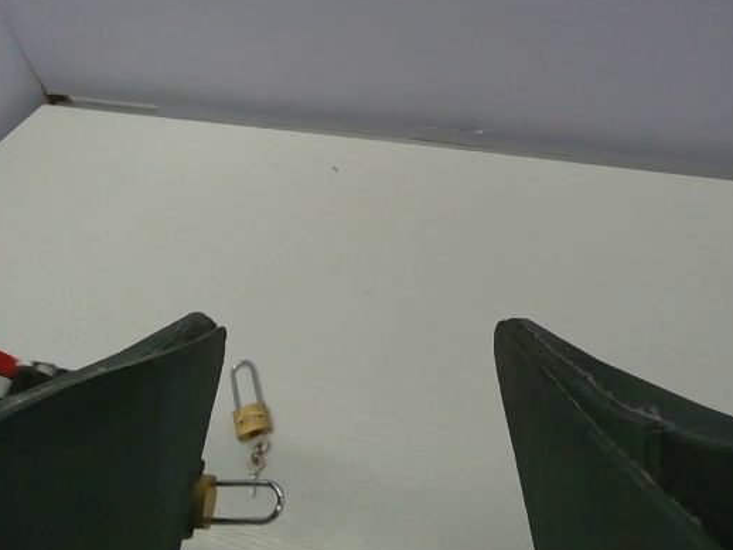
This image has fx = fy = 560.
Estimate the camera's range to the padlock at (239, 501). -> 44.8 cm.
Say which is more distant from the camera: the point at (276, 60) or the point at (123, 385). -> The point at (276, 60).
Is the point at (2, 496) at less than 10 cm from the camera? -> Yes.
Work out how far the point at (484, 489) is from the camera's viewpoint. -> 44.1 cm.
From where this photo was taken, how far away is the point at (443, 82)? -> 69.5 cm.
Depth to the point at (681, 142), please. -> 67.0 cm.
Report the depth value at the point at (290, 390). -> 50.9 cm.
